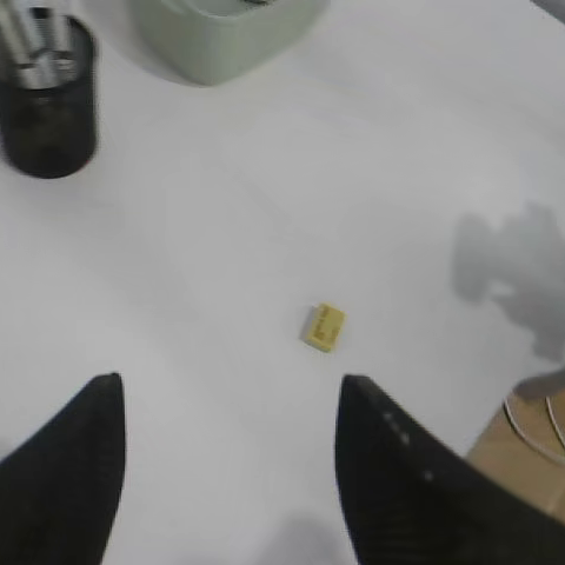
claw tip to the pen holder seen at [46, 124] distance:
35.3 centimetres.
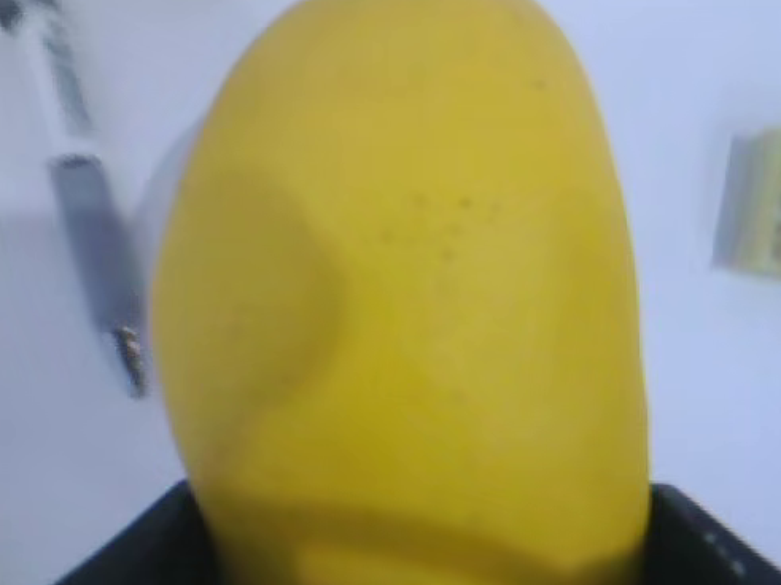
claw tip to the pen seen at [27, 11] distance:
14.6 centimetres.
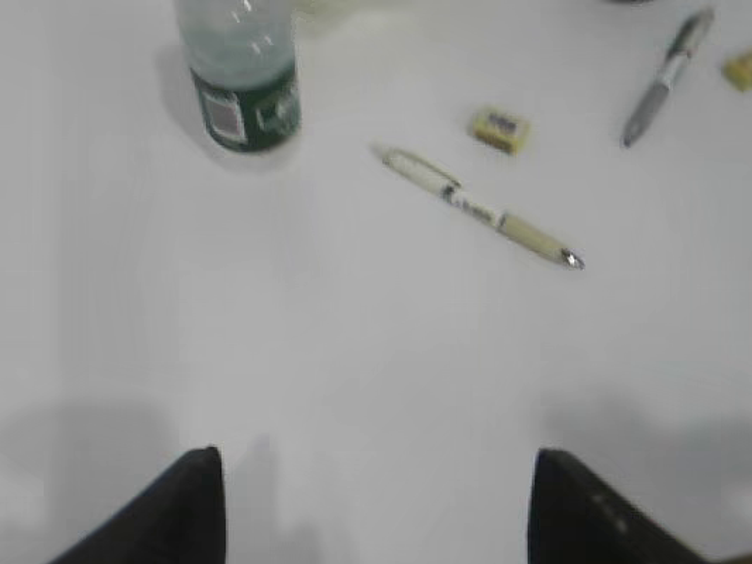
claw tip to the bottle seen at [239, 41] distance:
28.9 centimetres.
